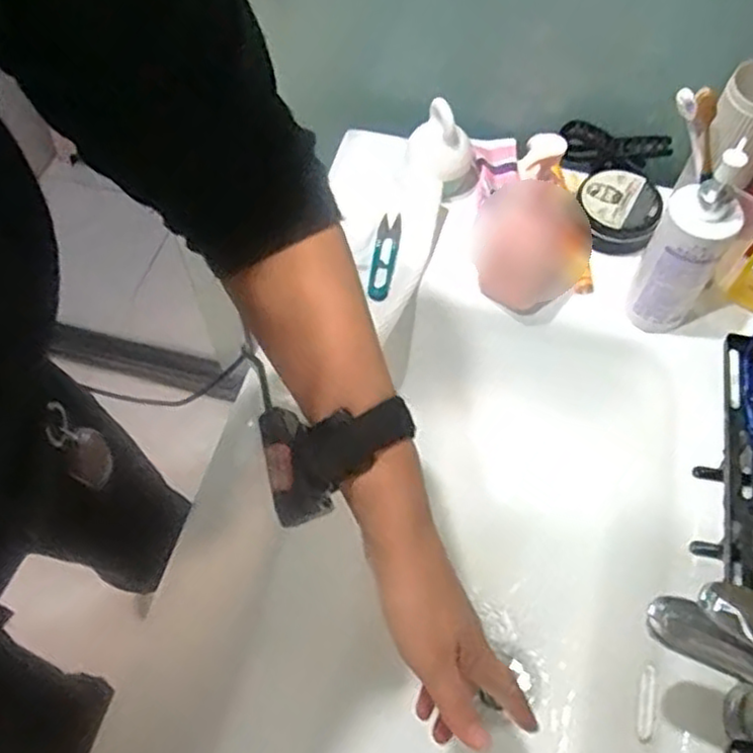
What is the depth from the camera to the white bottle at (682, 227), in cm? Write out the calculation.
Opposite edges: (742, 146), (632, 324)
Actual size across the view ≈ 17.4 cm
Size in the image = √((742 − 632)² + (324 − 146)²) = 209 px
Focal length ≈ 730 px
Distance = focal length × actual size ÷ size in the image = 730 × 17.4 ÷ 209 = 60.8 cm
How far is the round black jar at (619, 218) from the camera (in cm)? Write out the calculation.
Opposite edges: (577, 200), (663, 200)
Actual size across the view ≈ 8.6 cm
Size in the image = 663 − 577 = 86 px
Distance = focal length × actual size ÷ size in the image = 730 × 8.6 ÷ 86 = 73.0 cm
